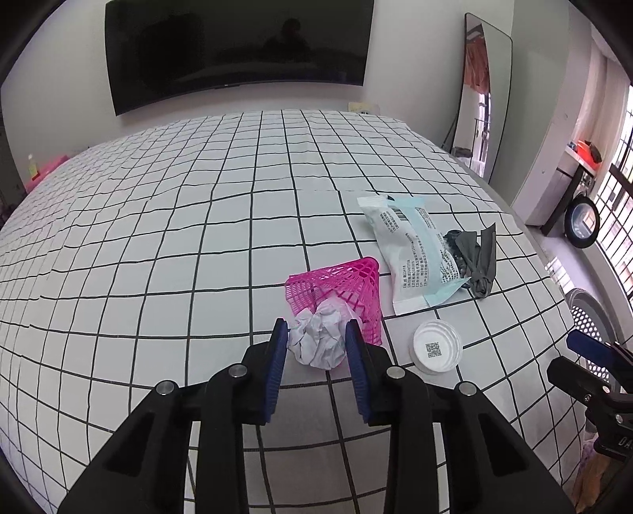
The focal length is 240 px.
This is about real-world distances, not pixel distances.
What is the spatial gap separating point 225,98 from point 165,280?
1.268m

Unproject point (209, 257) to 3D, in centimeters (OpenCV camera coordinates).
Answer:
(-9.2, -0.6, 19.3)

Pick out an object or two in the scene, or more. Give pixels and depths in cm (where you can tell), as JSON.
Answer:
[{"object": "crumpled white paper ball", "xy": [318, 344], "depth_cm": 11.9}, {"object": "grey crumpled wrapper", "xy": [480, 257], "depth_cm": 18.1}, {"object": "pink mesh cone", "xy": [344, 285]}, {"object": "white round lid", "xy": [437, 347], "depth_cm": 15.3}]

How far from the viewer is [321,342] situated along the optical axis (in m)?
0.119

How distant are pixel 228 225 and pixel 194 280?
0.066 m

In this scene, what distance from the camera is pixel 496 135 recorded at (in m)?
1.110

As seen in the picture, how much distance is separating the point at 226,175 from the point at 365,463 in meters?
0.322

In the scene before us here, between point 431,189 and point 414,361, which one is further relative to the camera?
point 431,189

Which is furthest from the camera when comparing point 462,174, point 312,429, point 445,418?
point 462,174

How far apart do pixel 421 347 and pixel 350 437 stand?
7.9 centimetres

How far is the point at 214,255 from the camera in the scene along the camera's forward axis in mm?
195

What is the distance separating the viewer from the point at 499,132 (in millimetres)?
1093

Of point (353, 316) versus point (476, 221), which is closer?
point (353, 316)

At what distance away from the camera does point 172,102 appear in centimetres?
92.5

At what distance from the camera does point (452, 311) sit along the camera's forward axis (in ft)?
0.570

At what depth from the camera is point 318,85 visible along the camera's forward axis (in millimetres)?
1027

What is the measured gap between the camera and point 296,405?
12.6 centimetres

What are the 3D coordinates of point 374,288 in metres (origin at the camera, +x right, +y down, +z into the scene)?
(0.037, 0.015, 0.151)
